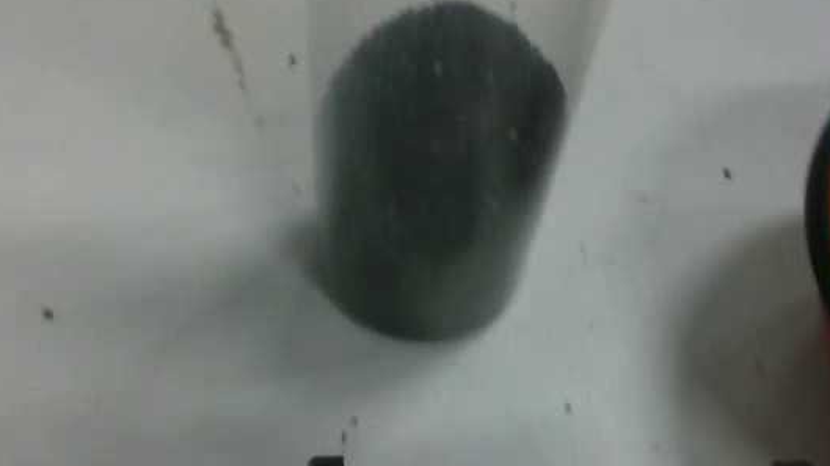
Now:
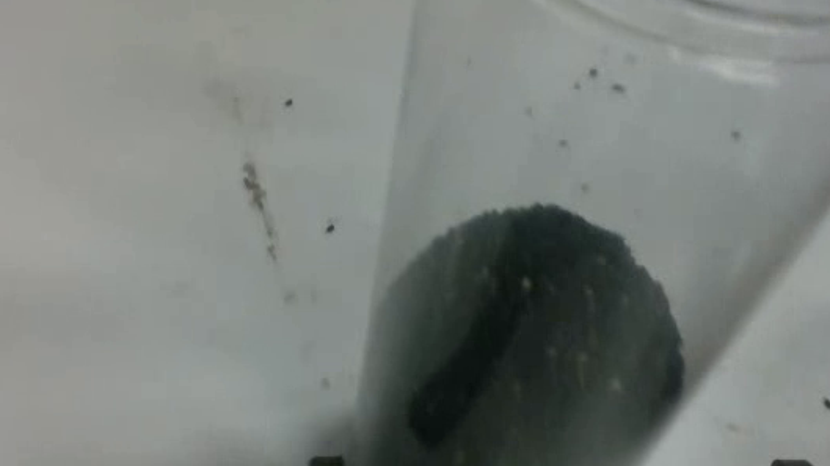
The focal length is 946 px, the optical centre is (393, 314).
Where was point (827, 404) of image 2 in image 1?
[726, 174]
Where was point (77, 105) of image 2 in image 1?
out of view
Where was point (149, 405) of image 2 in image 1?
[150, 216]
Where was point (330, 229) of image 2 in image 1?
[292, 62]
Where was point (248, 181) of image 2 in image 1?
[217, 25]
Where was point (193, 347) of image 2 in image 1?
[182, 168]
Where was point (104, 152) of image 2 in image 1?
[87, 10]
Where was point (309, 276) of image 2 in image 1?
[276, 103]
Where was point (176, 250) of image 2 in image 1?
[159, 89]
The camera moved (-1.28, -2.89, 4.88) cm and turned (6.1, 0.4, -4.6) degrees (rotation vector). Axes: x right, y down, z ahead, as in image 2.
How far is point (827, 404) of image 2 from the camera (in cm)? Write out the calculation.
In image 1: (726, 174)
Lens distortion: small
Without the rotation = (726, 174) rotated by (-6.1, -0.4, 4.6) degrees = (722, 302)
Shift in x = 722 - 827 = -105 px
Pixels from centre = 722 - 393 = 329 px
Depth = (focal length * move right - pixels from centre * move ahead) / shift = (946 * (-1.28) - 329 * 4.88) / (-105) = (-1210.88 - 1605.52) / (-105) = -2816.4 / (-105) = 26.8 cm
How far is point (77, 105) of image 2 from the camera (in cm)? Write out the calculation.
In image 1: out of view, so can't triangulate
Estimated depth: about 31.1 cm
